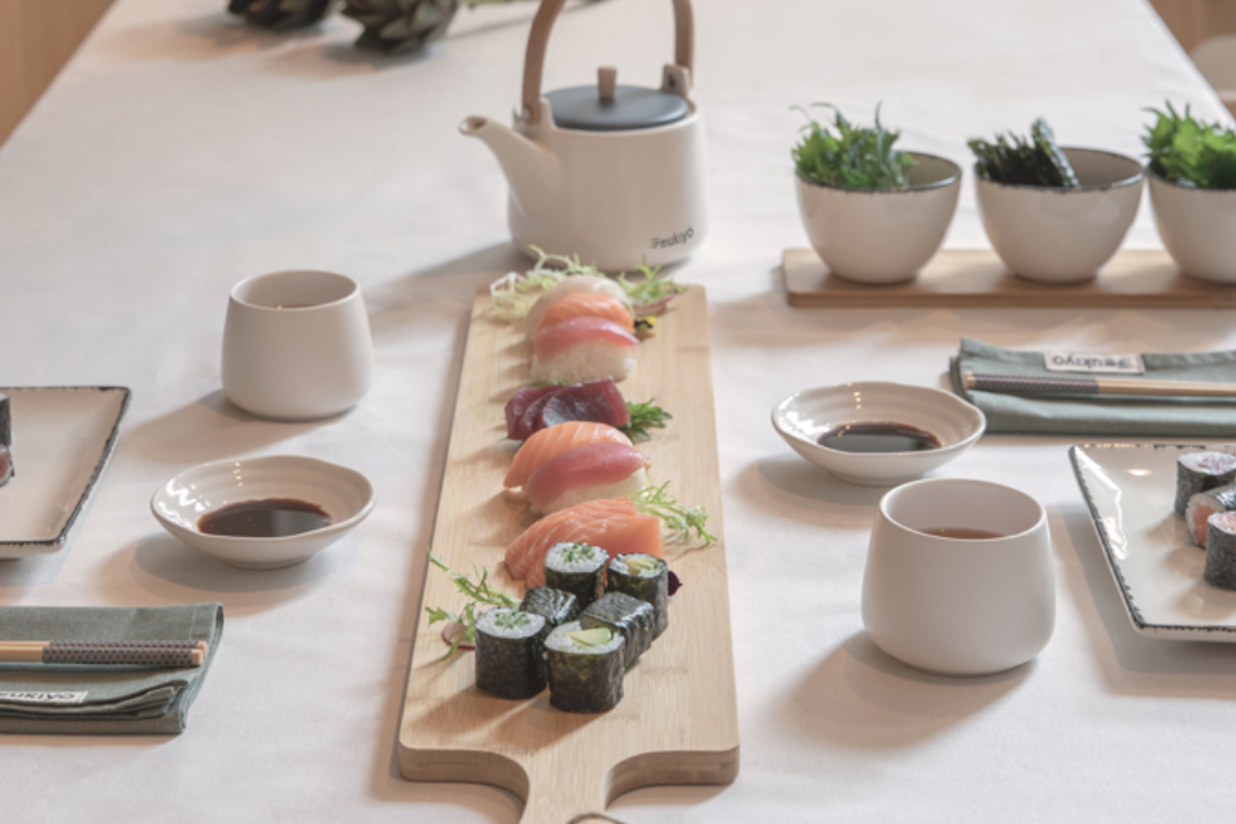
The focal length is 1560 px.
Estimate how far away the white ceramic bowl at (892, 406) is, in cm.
114.1
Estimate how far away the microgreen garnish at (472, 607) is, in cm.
91.0
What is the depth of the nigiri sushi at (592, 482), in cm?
101.0
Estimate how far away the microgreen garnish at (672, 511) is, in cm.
101.1
